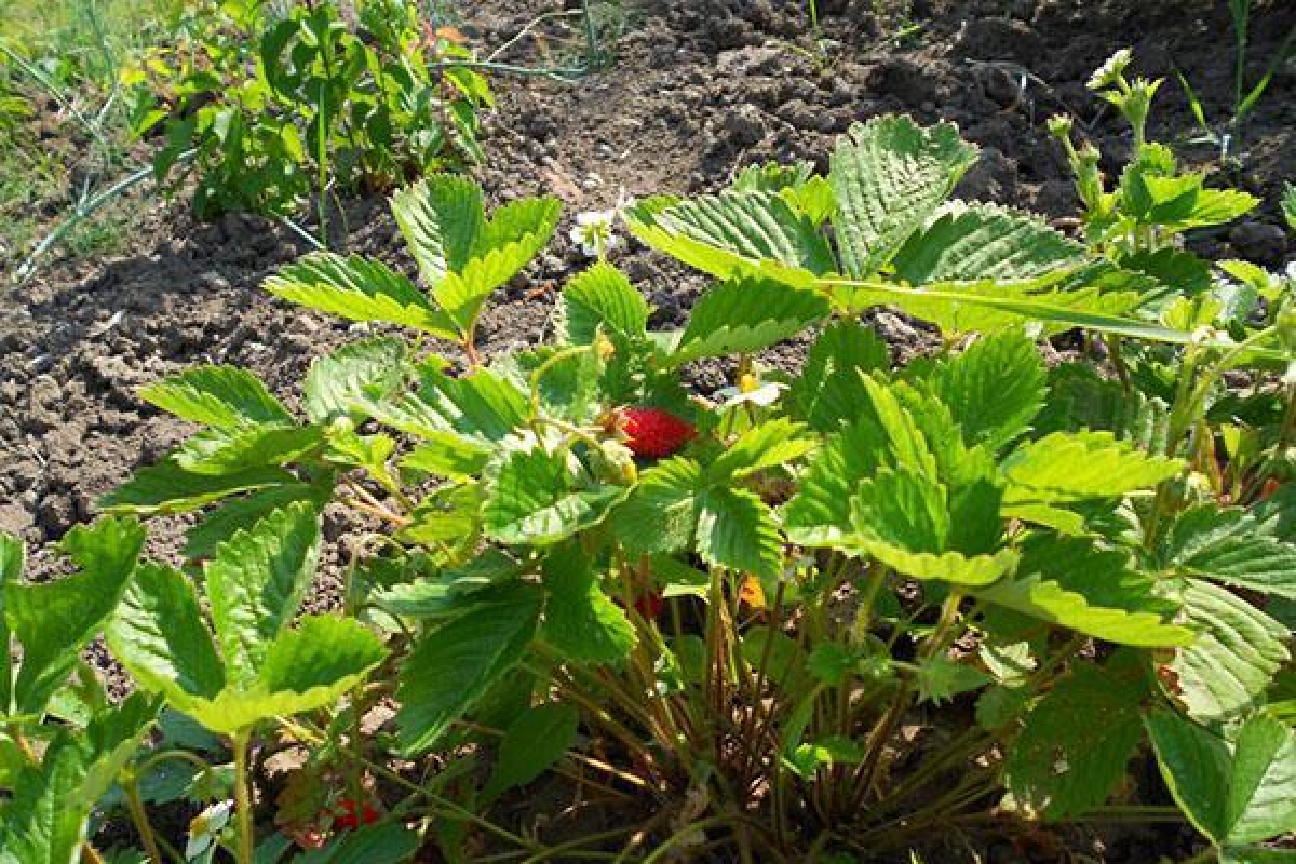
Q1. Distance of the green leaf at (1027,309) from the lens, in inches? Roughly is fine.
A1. approximately 33 in

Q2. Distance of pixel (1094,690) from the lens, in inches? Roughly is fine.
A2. approximately 34 in

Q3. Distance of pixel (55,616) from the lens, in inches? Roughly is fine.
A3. approximately 32 in

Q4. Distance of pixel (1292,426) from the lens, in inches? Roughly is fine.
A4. approximately 37 in

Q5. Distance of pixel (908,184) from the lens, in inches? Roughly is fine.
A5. approximately 36 in

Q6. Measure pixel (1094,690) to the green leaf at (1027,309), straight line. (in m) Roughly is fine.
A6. approximately 0.16 m

